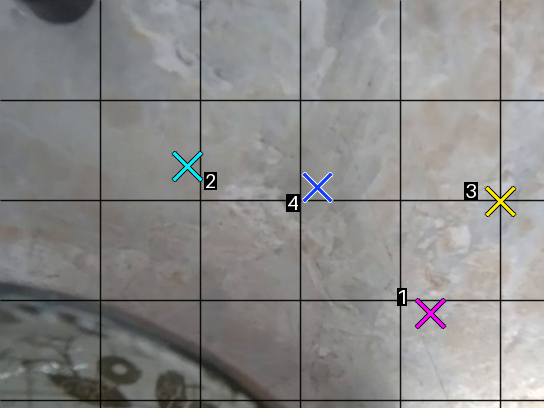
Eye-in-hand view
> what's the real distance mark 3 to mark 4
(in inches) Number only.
1.8
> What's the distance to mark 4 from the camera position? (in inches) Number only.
4.4
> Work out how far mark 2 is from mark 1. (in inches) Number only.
2.7
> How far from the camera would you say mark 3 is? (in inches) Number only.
4.3
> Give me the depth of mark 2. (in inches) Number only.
4.5
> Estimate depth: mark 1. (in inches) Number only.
4.3
